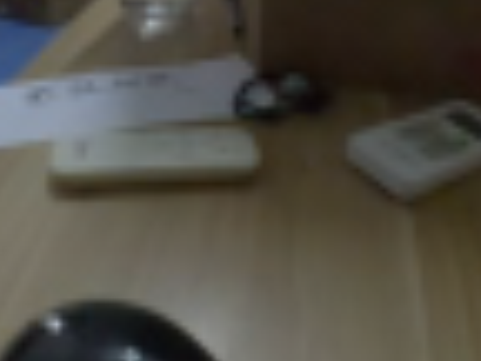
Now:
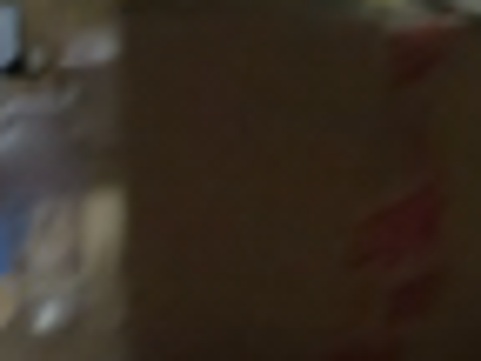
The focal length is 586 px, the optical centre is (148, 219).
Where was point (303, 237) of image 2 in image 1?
out of view
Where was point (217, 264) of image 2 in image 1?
out of view
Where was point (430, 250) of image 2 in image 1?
out of view
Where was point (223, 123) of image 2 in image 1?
out of view
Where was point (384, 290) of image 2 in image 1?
out of view
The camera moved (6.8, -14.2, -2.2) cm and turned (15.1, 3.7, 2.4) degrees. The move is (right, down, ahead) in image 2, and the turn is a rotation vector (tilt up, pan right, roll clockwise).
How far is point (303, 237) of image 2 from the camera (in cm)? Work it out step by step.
Match in image 1: out of view, so can't triangulate
Depth: about 41.4 cm
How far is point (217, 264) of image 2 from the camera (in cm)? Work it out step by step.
Match in image 1: out of view, so can't triangulate
Depth: about 42.8 cm
